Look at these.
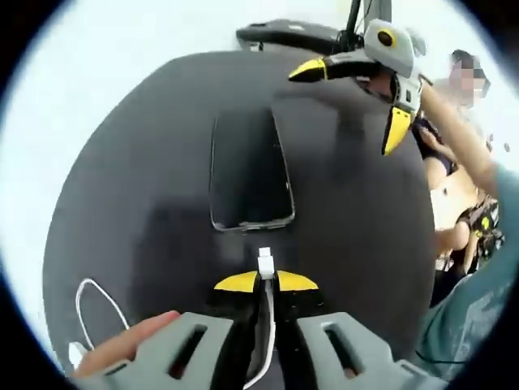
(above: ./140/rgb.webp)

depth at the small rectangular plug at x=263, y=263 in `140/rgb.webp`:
11.4 centimetres
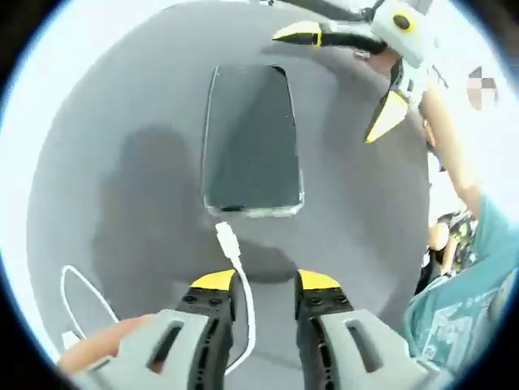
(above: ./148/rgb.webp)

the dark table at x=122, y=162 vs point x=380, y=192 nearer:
the dark table at x=122, y=162
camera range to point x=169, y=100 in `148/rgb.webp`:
13.4 centimetres
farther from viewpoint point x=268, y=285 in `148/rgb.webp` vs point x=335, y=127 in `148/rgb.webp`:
point x=335, y=127 in `148/rgb.webp`
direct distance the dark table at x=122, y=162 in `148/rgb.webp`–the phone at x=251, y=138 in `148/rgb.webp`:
12.5 centimetres
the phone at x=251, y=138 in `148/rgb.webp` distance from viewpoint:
13.4 centimetres
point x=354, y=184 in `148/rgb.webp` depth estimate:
14.8 centimetres
